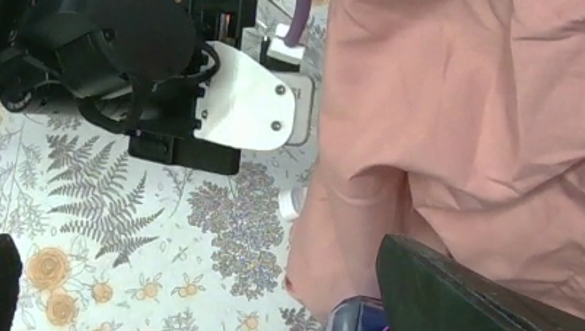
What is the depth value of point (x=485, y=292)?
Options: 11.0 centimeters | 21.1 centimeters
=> 11.0 centimeters
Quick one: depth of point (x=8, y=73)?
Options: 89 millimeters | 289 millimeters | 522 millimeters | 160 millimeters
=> 289 millimeters
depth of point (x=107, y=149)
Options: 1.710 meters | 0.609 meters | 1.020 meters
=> 0.609 meters
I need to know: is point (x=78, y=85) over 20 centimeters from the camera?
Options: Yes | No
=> Yes
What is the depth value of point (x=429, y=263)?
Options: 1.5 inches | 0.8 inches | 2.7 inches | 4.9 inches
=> 4.9 inches
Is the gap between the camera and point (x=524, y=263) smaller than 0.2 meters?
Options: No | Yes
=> No
